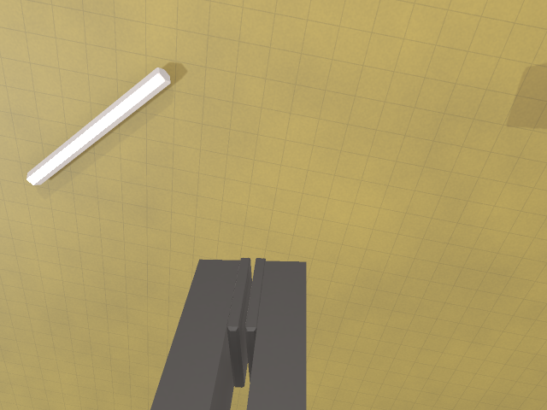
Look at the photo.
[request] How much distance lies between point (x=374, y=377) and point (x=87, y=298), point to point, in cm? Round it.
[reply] 14 centimetres
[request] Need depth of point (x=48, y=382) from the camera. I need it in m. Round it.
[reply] 0.23 metres
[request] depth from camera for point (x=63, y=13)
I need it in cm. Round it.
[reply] 13 centimetres
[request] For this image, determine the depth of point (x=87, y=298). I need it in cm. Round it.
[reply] 19 centimetres
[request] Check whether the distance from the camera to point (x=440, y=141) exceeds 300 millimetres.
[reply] no
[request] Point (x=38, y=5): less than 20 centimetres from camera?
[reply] yes
